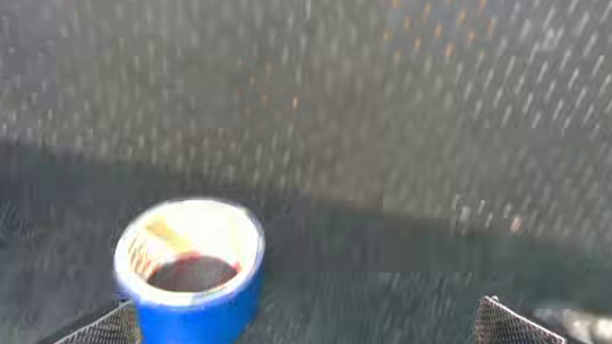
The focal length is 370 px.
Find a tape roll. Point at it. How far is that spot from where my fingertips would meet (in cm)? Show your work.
Where the fingertips would meet: at (309, 304), depth ≈ 9.9 cm
Tape roll: at (193, 321), depth ≈ 20.4 cm
Ahead = object depth − fingertip depth = 20.4 − 9.9 = 10.5 cm
Right of the fingertips ≈ -6.4 cm
Down from the fingertips ≈ 4.2 cm
Total distance = √(ahead² + right² + down²) = √(10.5² + (-6.4)² + 4.2²) = 13.0 cm
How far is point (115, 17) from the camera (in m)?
0.307
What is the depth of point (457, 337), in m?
0.262
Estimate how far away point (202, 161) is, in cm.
36.6
